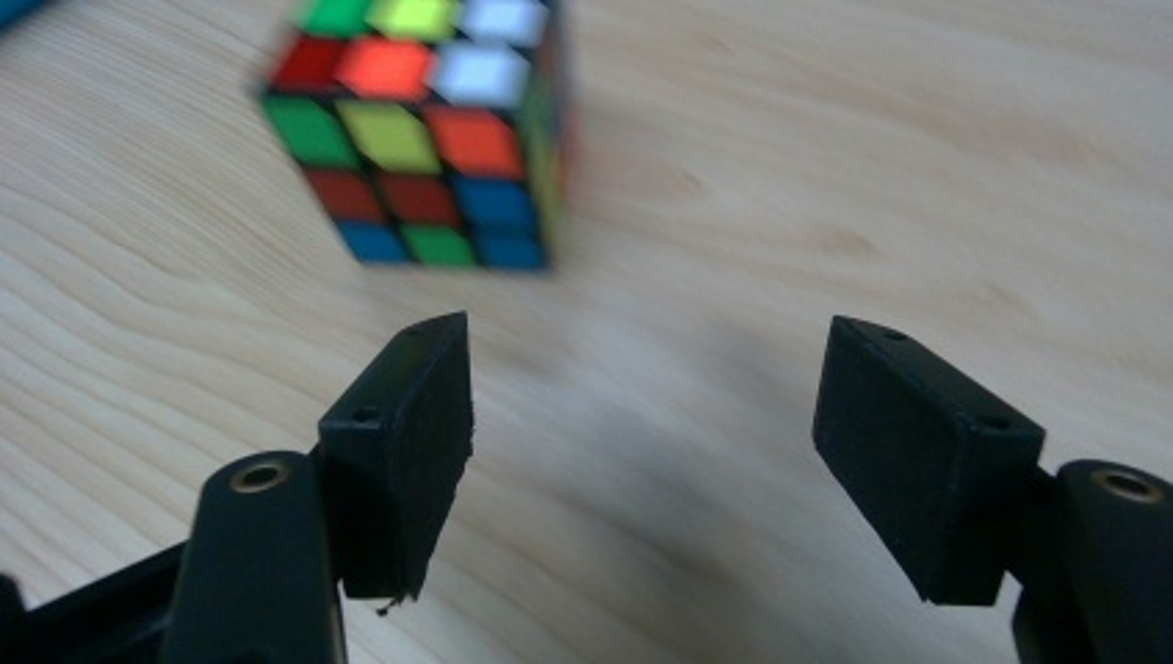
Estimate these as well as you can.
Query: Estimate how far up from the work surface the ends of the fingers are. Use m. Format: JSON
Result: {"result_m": 0.030}
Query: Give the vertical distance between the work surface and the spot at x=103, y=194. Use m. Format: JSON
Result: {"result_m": 0.000}
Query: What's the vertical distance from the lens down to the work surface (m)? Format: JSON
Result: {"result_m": 0.131}
